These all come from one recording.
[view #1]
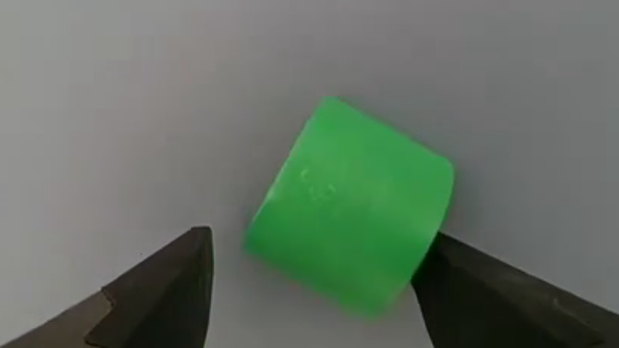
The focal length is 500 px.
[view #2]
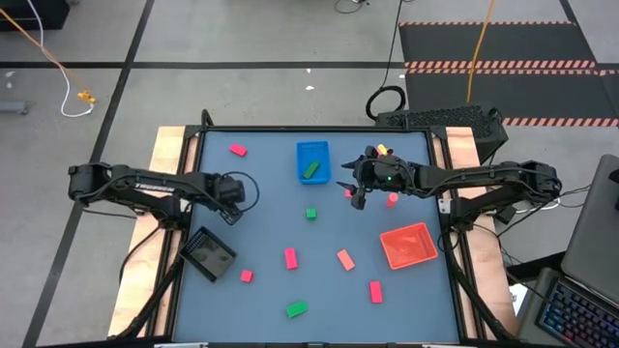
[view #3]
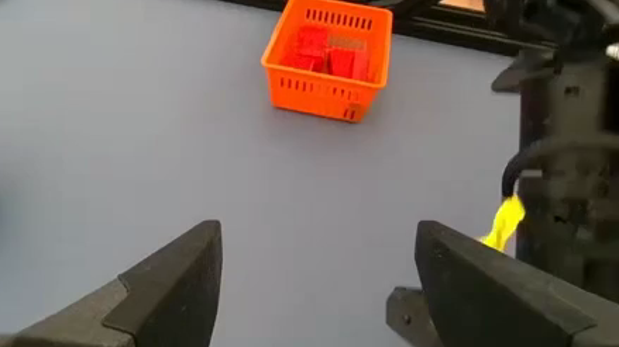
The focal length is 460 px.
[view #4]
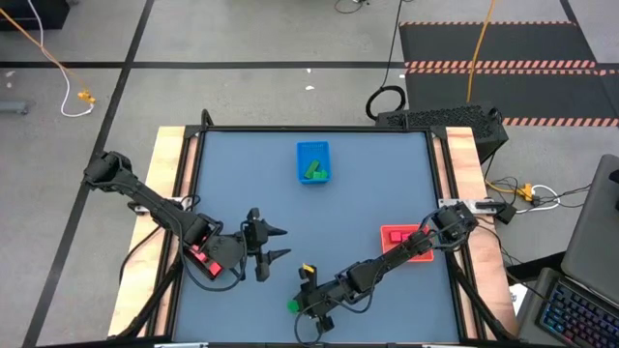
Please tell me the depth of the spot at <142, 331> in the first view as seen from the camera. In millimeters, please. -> Approx. 64 millimetres.
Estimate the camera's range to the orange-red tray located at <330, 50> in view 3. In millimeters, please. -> Approx. 515 millimetres.
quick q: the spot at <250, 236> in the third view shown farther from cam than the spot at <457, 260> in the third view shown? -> Yes.
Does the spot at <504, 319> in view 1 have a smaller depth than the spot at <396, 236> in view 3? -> Yes.
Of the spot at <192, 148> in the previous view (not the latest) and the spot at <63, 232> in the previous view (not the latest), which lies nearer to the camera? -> The spot at <63, 232> in the previous view (not the latest).
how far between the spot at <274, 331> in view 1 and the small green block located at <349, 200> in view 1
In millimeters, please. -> Approx. 41 millimetres.
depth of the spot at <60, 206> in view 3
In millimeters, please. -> Approx. 342 millimetres.
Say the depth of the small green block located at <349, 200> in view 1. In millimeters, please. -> Approx. 86 millimetres.
